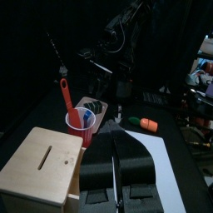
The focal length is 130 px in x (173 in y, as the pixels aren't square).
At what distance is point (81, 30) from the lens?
2.628ft

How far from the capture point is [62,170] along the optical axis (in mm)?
262

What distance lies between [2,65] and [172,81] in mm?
890

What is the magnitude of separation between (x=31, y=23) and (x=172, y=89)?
84.0cm

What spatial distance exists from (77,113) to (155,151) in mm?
298

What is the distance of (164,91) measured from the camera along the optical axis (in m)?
0.851

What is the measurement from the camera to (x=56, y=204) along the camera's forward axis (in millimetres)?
222

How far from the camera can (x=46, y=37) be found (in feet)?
2.298

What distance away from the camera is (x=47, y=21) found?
27.36 inches

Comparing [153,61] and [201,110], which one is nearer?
[201,110]

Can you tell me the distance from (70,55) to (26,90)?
360mm

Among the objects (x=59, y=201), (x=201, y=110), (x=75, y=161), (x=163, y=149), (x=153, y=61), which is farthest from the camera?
(x=153, y=61)

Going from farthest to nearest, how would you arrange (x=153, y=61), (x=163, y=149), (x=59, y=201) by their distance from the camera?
1. (x=153, y=61)
2. (x=163, y=149)
3. (x=59, y=201)

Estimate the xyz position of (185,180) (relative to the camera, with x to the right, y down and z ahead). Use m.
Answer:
(0.248, 0.171, 0.402)

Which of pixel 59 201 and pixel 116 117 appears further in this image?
pixel 116 117

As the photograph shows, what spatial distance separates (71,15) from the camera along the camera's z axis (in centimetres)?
78.0

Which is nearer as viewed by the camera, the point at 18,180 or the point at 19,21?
the point at 18,180

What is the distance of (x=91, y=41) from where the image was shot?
32.25 inches

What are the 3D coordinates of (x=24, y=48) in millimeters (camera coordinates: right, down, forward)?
(-370, -203, 571)

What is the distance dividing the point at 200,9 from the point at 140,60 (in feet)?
1.168

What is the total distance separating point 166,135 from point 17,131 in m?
0.581

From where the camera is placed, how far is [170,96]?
2.654 feet

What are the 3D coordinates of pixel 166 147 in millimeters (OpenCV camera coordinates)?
(233, 113, 493)
